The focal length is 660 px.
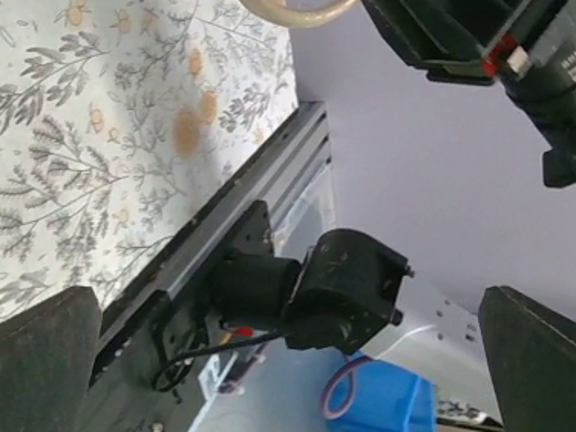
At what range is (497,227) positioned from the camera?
0.80 meters

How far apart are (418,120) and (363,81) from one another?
0.257 ft

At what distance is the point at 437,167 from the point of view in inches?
31.06

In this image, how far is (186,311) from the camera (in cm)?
50.1

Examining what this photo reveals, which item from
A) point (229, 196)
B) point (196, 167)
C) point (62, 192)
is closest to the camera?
point (62, 192)

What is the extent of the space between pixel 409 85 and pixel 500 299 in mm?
645

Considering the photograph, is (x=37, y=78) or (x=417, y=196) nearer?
(x=37, y=78)

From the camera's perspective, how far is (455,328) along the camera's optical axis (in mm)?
496

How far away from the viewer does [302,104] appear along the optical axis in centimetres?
79.3

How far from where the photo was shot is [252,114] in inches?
24.00

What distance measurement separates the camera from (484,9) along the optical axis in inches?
10.82

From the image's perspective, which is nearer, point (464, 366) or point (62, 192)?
point (62, 192)

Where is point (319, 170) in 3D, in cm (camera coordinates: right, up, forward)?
(3.8, 5.5, 79.4)

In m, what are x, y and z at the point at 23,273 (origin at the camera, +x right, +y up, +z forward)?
(-0.142, -0.031, 0.356)

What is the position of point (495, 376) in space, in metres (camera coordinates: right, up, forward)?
(0.044, -0.034, 0.139)

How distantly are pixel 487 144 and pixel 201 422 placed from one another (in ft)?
1.46

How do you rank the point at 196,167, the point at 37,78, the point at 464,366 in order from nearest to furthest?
the point at 37,78
the point at 464,366
the point at 196,167

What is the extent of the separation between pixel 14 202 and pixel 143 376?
17.2cm

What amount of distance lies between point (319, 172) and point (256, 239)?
208mm

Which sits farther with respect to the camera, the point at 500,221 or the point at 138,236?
the point at 500,221

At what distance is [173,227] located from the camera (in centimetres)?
49.6

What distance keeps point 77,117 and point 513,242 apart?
586 mm

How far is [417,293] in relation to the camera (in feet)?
1.63
